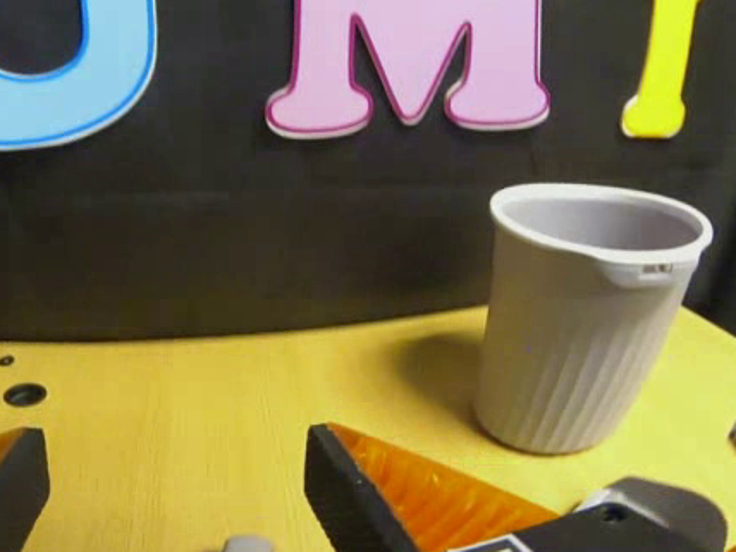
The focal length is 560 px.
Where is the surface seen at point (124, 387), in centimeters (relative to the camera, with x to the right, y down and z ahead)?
(-26.5, 15.3, 57.3)

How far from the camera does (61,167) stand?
477 millimetres

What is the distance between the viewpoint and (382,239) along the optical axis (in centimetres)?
65.4

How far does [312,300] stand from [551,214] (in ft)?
1.012

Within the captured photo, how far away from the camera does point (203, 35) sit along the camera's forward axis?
0.451 m

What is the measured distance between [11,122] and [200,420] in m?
0.400

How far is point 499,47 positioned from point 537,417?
1.409ft

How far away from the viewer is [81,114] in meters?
0.447

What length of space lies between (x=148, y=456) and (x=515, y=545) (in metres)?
0.474

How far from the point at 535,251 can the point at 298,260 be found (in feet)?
0.924

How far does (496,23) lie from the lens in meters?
0.538

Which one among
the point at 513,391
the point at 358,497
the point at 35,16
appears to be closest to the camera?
the point at 358,497

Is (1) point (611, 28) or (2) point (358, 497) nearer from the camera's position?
(2) point (358, 497)

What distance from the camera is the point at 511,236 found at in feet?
1.613

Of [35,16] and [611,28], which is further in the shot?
[611,28]

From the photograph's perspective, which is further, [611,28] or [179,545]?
[611,28]

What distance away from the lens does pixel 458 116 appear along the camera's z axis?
1.925ft

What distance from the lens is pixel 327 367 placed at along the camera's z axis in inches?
26.02

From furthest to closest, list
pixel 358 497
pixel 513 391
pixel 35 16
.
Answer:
pixel 513 391, pixel 35 16, pixel 358 497

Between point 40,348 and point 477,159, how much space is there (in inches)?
23.57

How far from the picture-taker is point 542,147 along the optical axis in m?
0.646

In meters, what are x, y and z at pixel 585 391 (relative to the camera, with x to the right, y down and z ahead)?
(0.213, 0.126, 0.485)

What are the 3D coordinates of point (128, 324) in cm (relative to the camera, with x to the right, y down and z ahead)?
(-28.2, 7.2, 61.5)
